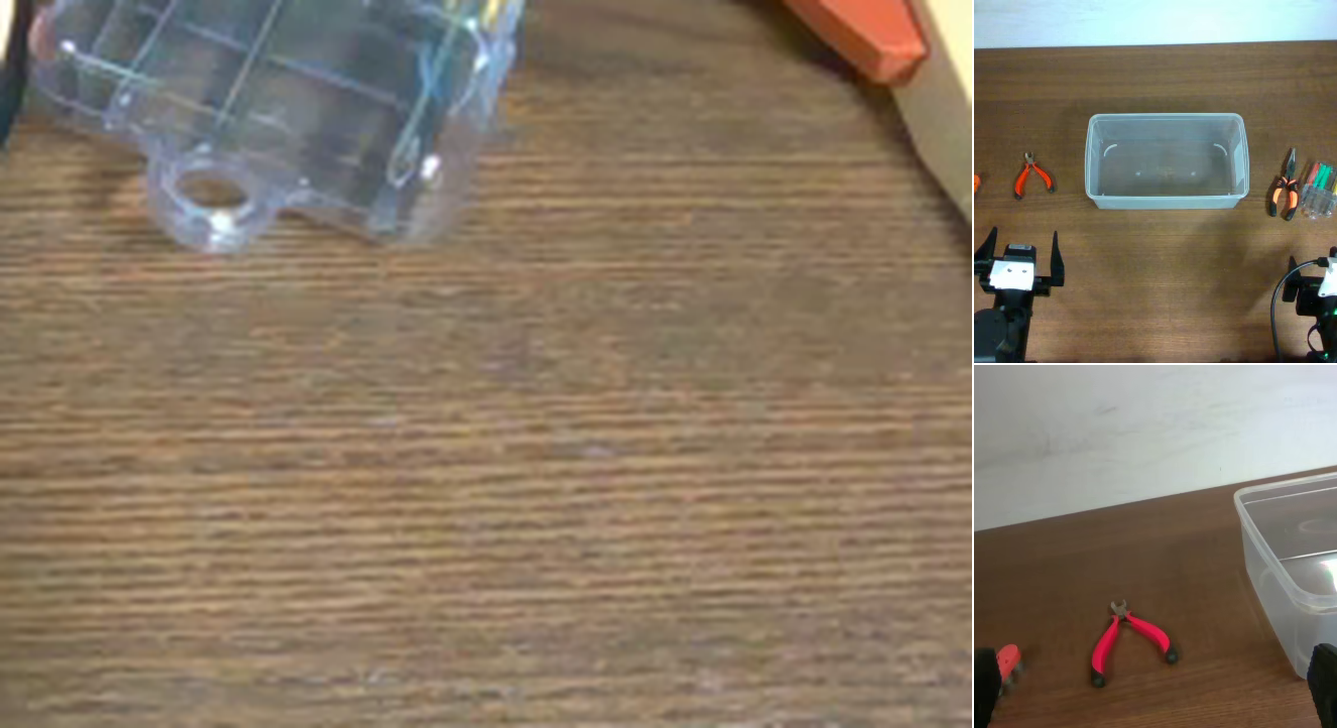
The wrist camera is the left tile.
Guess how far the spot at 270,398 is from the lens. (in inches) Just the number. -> 8.9
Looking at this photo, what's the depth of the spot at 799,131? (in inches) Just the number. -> 11.2
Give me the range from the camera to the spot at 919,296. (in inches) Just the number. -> 10.6
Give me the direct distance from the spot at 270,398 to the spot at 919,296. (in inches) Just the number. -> 4.4
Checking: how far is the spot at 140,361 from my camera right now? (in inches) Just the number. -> 8.7
